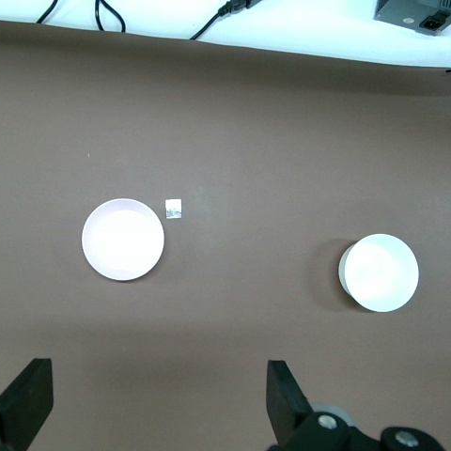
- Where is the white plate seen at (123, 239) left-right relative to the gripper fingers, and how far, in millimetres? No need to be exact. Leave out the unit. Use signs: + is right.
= -86
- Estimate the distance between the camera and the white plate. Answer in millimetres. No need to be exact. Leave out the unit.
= 572
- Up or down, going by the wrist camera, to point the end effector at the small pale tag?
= up
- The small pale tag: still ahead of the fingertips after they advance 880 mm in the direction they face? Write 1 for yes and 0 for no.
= 0
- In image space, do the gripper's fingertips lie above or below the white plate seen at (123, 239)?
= below
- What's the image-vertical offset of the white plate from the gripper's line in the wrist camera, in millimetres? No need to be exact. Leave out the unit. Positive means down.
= -11
